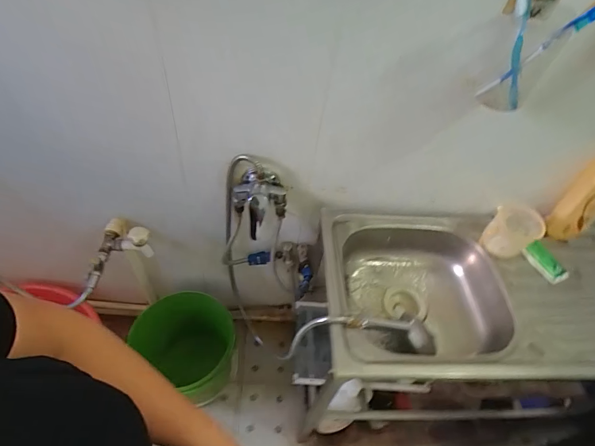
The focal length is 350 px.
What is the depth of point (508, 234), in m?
0.75
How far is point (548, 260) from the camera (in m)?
0.78
